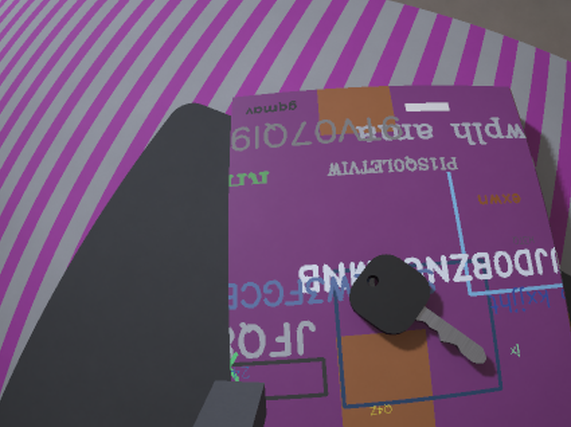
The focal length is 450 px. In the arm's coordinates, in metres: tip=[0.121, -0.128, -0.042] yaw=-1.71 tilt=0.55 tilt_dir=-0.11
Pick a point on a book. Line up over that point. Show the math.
Book: at (407, 398)
Where the gripper would land: (415, 397)
Error right in the image ≈ -0.002 m
Error up in the image ≈ 0.000 m
Image right, in the arm's axes = (cos(yaw), sin(yaw)) = (cos(-1.71), sin(-1.71)) = (-0.139, -0.990)
Image up, in the arm's axes = (-sin(yaw), cos(yaw)) = (0.990, -0.139)
Move = error right * image right + error up * image up = -0.002 * (-0.139, -0.990) + 0.000 * (0.990, -0.139) = (0.000, 0.002) m
Target = tip + move = (0.121, -0.128) + (0.000, 0.002) = (0.121, -0.126) m
Length of the move = sqrt(0.000^2 + 0.002^2) = 0.002 m
Lined up already (within 0.02 m)? 0.002 < 0.02, so yes
